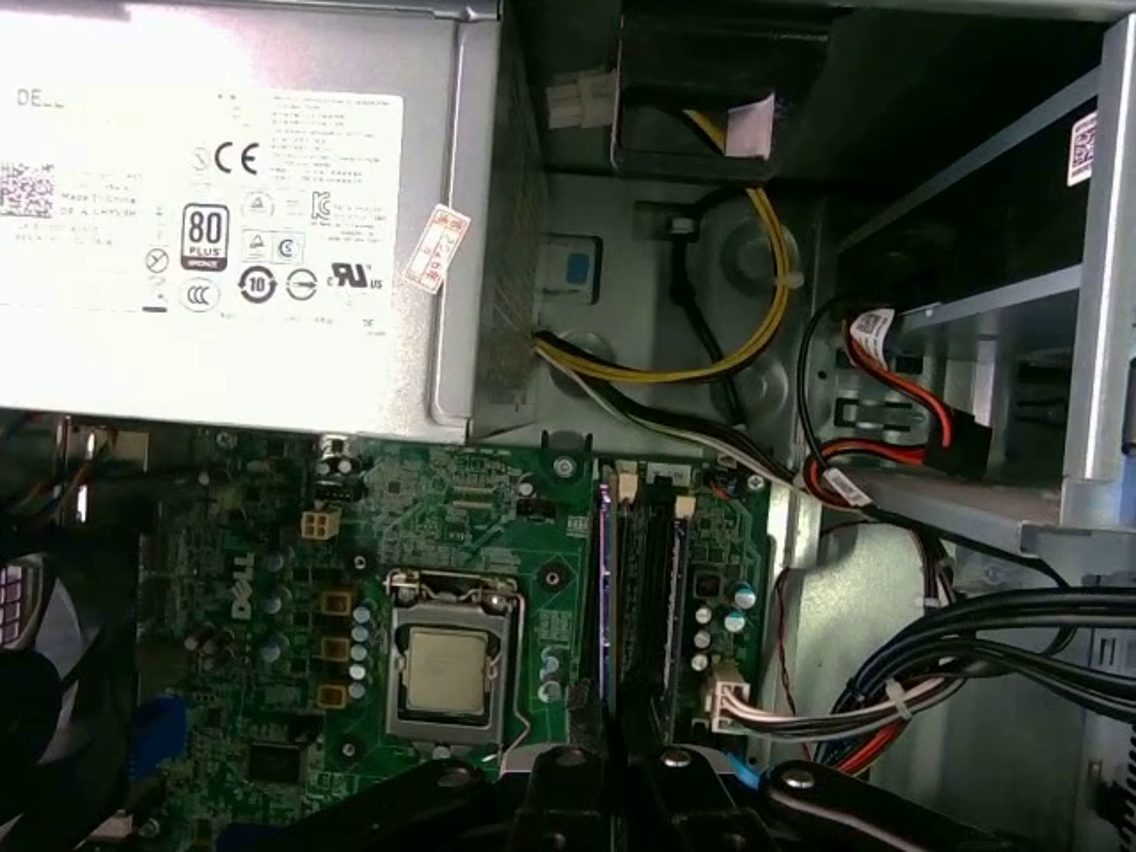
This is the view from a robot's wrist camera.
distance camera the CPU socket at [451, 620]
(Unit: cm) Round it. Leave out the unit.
27
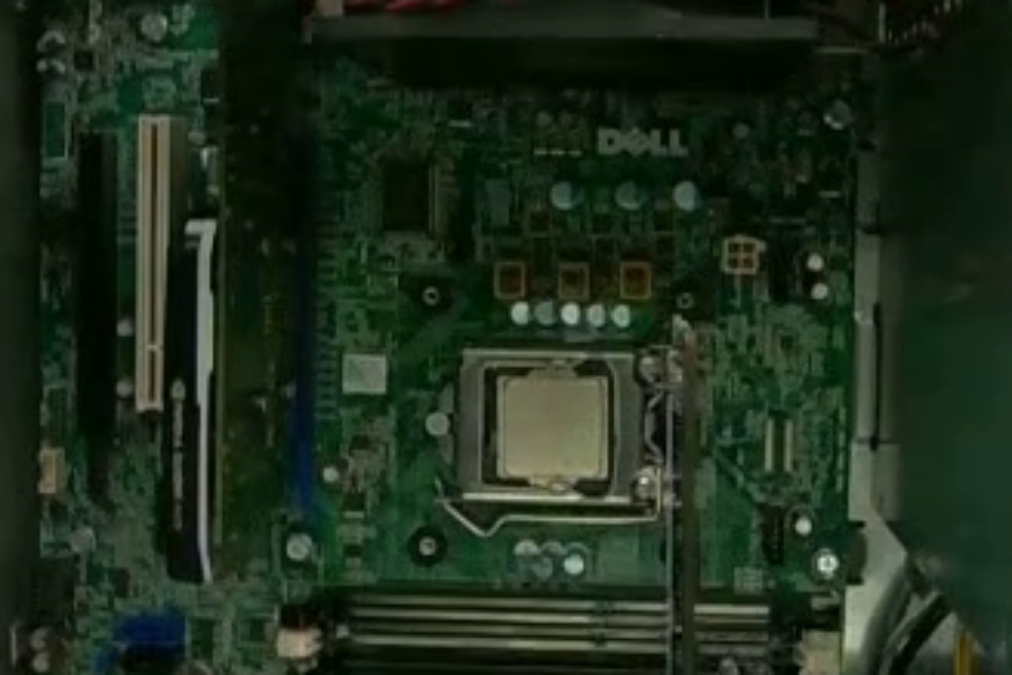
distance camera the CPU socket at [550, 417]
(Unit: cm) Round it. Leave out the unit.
36
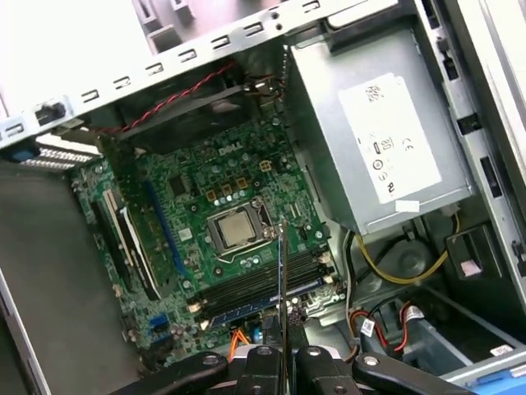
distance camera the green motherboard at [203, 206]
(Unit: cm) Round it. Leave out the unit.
36
